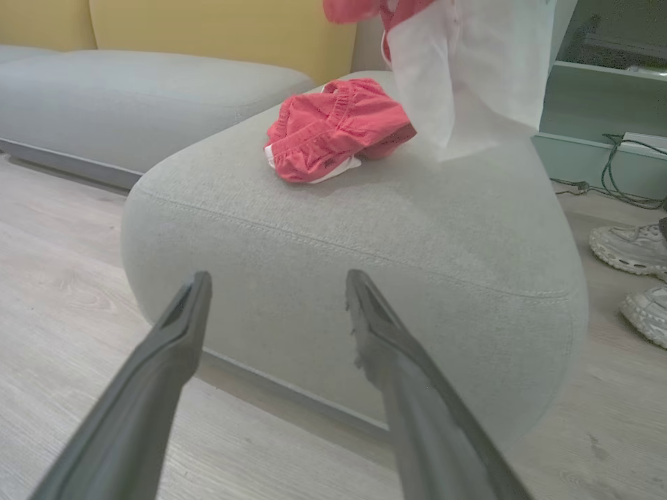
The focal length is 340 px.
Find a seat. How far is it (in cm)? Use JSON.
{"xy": [333, 244], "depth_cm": 37.0}
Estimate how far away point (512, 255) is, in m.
0.328
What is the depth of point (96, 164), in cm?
111.2
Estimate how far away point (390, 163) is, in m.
0.445
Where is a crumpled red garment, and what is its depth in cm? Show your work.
Pixel: (336, 128)
Edge pixels: (320, 92), (350, 168)
Size in the image = √((350 - 320)² + (168 - 92)²) = 82 px
Actual size ≈ 9.8 cm
Depth = focal length · actual size / size in the image = 340 · 9.8 / 82 = 40.6 cm
